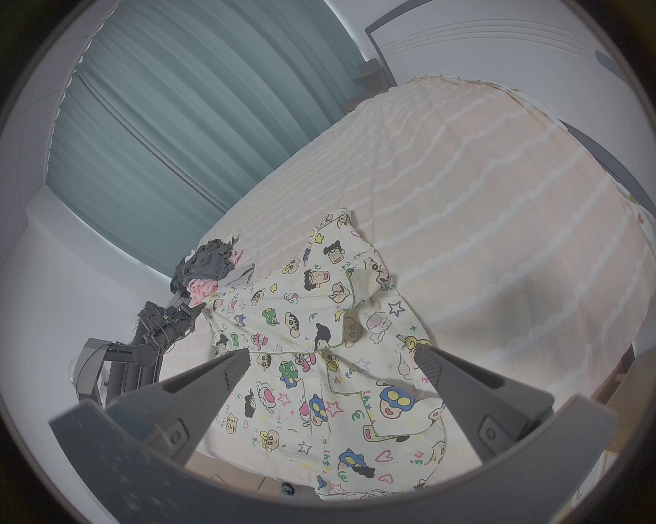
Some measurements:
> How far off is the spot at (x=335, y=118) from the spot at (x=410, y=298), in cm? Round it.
Somewhere around 156 centimetres.
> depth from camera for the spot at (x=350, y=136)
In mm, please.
Approximately 628 millimetres.
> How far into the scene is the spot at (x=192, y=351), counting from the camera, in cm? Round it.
Depth: 54 centimetres.
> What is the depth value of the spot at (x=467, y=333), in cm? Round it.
I'd say 18 centimetres.
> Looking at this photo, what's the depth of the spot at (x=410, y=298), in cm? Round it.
It's roughly 25 centimetres from the lens.
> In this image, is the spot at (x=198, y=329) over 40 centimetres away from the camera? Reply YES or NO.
YES
